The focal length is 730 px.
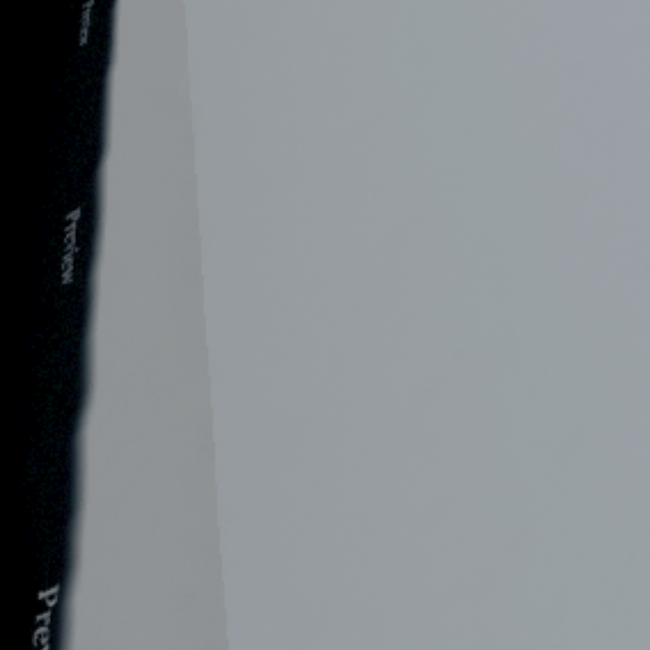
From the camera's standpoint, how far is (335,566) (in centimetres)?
225

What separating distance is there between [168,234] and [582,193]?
2.68 meters

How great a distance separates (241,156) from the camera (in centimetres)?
351

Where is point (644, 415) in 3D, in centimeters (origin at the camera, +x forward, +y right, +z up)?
(192, 87, -25)

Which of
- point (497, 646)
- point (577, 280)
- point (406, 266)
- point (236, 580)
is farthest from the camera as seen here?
point (406, 266)

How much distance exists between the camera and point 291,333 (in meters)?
2.79

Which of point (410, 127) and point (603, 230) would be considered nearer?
point (603, 230)

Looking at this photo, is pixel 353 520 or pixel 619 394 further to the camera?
pixel 353 520

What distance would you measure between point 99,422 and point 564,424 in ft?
8.83

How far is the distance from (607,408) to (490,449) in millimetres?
358

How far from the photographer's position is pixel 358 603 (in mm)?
2134

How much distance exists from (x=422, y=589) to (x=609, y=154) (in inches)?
59.6

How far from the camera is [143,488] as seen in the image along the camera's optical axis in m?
3.56

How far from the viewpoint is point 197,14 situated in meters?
4.38

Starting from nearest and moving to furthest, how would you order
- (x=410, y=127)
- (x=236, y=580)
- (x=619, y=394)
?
1. (x=619, y=394)
2. (x=236, y=580)
3. (x=410, y=127)

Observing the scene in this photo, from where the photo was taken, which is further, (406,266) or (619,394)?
(406,266)

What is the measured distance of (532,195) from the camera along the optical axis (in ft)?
8.14

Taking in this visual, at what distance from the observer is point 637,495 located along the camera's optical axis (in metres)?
1.83

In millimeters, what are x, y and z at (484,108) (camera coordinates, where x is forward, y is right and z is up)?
(2787, 615, 820)

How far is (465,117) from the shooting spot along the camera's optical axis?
110 inches

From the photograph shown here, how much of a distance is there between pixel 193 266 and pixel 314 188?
1246 mm

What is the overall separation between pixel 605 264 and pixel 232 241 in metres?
1.66

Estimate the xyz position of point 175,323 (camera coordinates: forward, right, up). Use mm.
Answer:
(3998, -783, -2)
